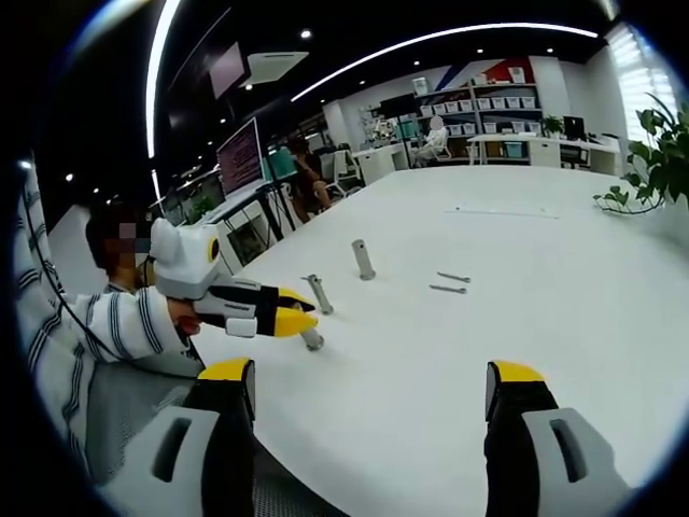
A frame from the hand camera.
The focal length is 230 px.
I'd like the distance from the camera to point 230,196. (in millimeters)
around 820 mm

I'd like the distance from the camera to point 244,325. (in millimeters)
around 192 mm

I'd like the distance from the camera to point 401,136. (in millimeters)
around 3441 mm

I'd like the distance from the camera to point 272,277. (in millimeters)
around 478 mm

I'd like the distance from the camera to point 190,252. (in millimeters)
around 166 mm

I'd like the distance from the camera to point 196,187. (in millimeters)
around 4173 mm

